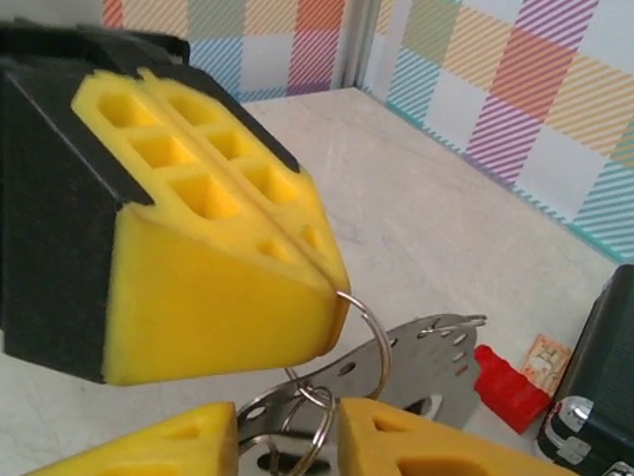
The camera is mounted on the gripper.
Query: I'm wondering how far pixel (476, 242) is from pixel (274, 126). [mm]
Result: 305 millimetres.
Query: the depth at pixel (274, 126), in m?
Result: 0.724 metres.
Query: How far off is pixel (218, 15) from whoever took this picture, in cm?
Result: 72.7 centimetres.
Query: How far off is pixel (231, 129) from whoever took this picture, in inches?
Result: 4.5 inches.
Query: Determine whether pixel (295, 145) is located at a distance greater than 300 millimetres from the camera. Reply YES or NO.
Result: YES.
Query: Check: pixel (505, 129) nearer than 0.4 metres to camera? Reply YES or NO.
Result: NO.
